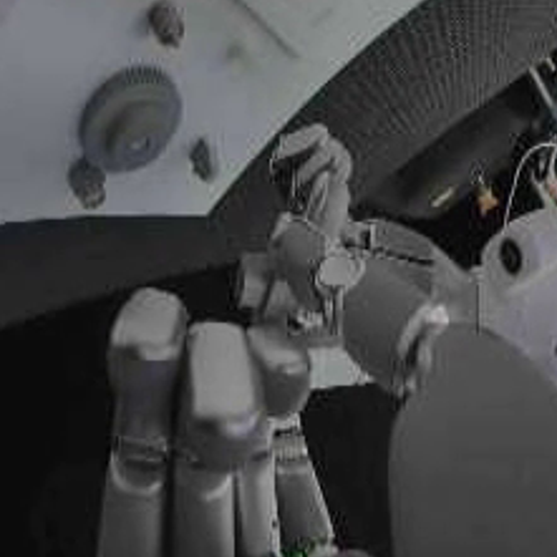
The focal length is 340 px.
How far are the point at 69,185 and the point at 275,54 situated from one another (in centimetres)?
15.2

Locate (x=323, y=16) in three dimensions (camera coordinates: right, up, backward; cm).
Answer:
(2.5, 14.1, -20.6)

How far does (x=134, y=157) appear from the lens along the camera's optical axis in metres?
0.20

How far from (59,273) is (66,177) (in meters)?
0.10

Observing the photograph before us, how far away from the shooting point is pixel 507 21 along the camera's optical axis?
314mm

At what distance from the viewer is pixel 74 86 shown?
15.3 centimetres

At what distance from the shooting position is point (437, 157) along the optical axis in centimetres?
120.4

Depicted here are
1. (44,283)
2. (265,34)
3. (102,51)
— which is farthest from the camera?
(44,283)

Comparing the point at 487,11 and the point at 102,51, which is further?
the point at 487,11

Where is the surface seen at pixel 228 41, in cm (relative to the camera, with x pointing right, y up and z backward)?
(-3.3, 11.4, -19.2)

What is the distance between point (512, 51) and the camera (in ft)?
1.30

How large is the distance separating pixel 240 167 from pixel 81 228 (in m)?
0.15

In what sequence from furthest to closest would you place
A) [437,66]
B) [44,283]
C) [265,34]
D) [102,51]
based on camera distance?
[437,66], [44,283], [265,34], [102,51]

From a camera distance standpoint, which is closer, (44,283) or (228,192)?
(44,283)

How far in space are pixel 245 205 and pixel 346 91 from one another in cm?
15.8

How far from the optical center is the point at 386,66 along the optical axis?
312 millimetres

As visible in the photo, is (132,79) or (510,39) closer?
(132,79)

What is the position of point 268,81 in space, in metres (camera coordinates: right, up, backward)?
(-0.010, 0.118, -0.246)

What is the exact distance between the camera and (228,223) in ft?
1.39

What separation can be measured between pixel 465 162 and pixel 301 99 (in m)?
1.22

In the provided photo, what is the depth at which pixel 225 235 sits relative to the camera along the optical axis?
1.465ft

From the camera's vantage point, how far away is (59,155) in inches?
7.04

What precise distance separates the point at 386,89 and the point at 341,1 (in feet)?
0.56
